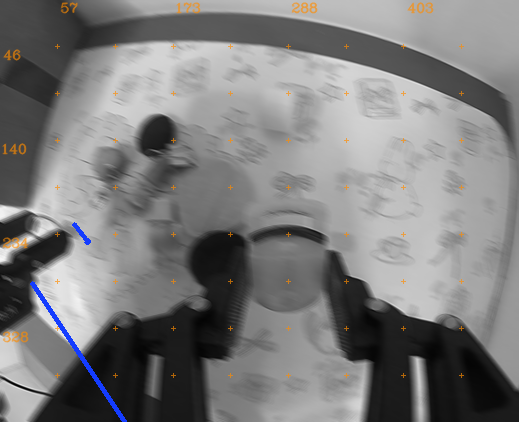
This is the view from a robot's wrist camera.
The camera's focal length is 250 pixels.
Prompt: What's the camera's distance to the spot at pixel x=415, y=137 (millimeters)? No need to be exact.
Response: 188 mm

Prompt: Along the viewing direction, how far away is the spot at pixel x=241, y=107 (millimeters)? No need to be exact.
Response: 211 mm

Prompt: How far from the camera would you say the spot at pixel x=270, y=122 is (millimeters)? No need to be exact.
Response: 197 mm

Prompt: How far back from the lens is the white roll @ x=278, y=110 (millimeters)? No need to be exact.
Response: 188 mm

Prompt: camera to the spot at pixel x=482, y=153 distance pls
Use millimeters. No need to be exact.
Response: 176 mm

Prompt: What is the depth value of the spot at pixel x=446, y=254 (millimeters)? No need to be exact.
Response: 180 mm

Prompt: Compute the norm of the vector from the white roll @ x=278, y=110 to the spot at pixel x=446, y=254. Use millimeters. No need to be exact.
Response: 196 mm

